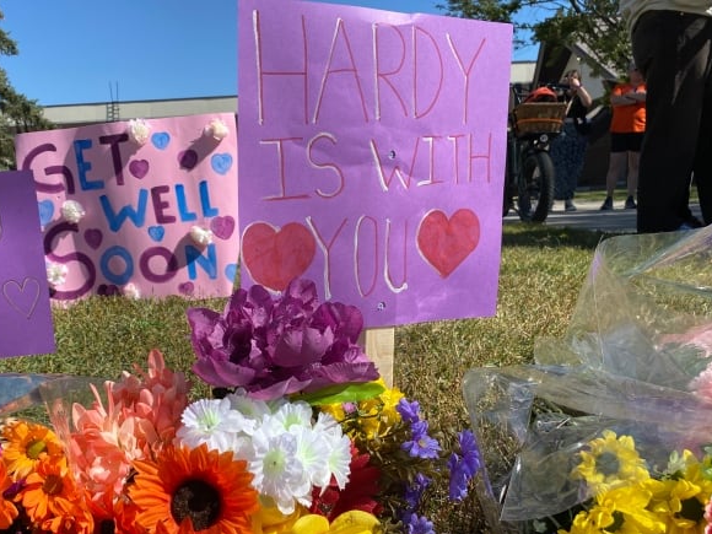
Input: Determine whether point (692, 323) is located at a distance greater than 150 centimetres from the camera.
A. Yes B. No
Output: B.
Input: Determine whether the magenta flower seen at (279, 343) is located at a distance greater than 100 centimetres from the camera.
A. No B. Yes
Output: A.
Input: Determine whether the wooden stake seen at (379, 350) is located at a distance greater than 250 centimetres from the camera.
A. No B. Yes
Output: A.
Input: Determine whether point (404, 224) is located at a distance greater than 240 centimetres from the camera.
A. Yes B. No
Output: B.
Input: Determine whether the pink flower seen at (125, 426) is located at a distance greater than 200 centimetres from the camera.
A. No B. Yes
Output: A.
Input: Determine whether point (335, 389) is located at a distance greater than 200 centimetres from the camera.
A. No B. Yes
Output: A.
